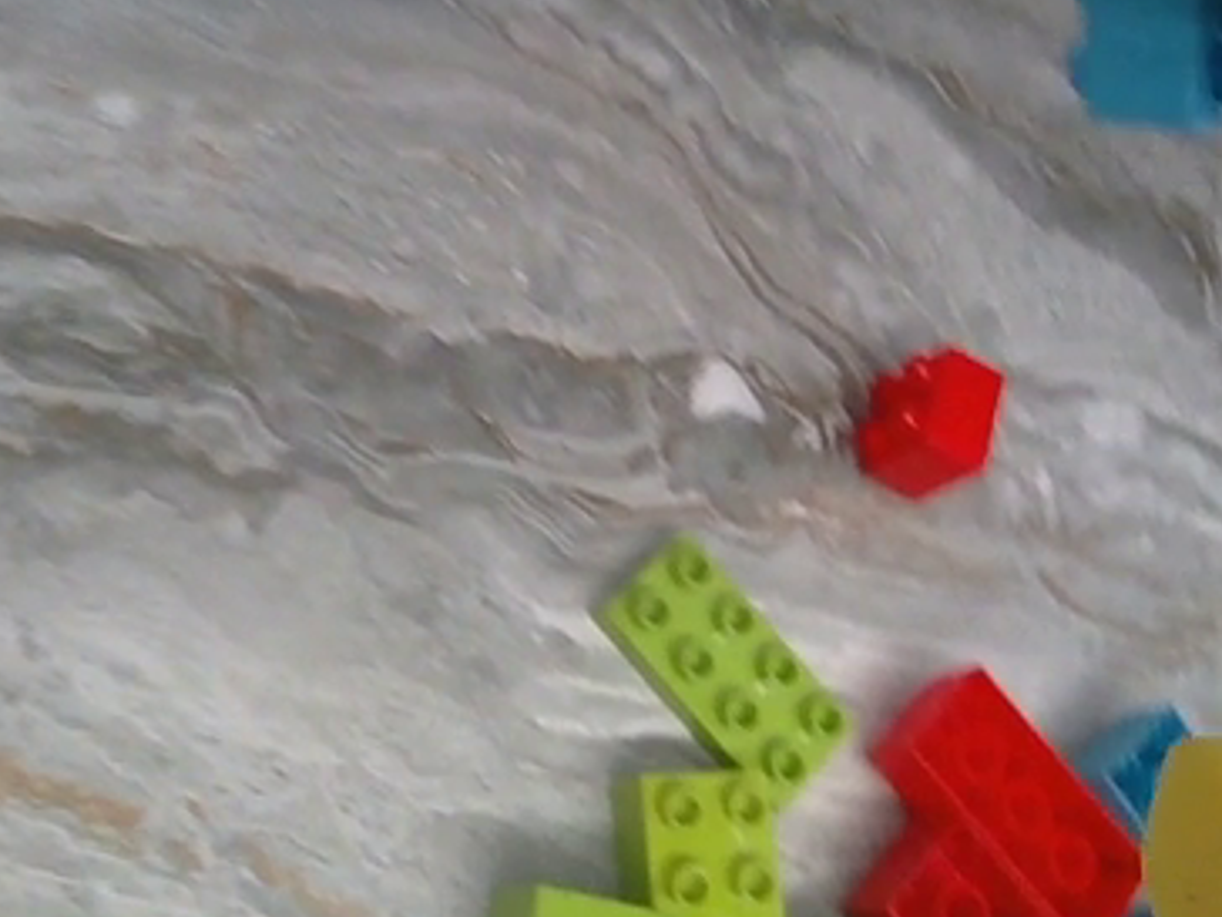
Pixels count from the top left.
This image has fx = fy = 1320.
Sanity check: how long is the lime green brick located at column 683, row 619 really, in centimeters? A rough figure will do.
6 cm
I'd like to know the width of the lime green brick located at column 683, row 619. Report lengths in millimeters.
32 mm
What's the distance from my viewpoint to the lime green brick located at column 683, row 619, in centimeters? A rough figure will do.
32 cm
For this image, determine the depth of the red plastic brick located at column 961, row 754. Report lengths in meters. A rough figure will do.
0.32 m
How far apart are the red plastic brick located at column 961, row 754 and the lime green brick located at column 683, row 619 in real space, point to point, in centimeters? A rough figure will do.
8 cm
